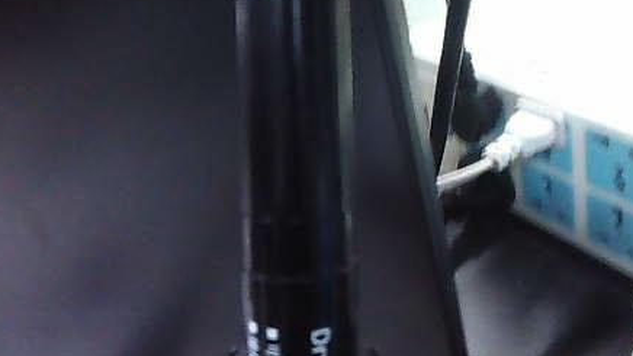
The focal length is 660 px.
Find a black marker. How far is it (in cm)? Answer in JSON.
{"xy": [293, 29], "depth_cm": 7.8}
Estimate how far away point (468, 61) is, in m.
0.347
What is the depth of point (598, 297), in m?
0.331
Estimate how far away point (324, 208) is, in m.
0.084
